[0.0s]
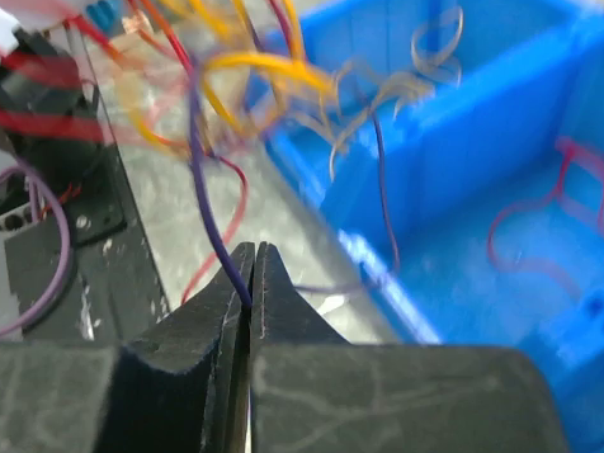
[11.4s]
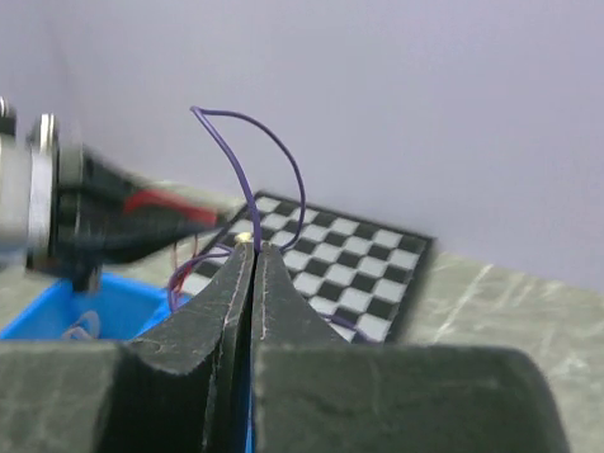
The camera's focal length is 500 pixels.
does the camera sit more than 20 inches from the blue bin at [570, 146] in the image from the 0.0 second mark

no

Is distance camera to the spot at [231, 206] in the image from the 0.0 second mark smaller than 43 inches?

yes

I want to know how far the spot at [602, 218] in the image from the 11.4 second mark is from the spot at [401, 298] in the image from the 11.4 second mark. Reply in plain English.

About 11.1 inches, straight-line.

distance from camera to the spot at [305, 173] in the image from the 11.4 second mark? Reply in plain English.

Around 32.7 inches.

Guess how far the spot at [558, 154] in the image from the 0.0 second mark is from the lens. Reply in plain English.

Depth: 16.5 inches.

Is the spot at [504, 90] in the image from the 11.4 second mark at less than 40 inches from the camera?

yes

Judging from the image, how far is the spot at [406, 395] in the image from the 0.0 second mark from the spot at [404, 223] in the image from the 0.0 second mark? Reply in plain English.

Looks like 14.2 inches.

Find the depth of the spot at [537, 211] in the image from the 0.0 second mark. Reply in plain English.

Roughly 15.7 inches from the viewpoint.

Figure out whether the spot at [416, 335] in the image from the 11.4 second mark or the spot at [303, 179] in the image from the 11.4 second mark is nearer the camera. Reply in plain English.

I'd say the spot at [416, 335] in the image from the 11.4 second mark.

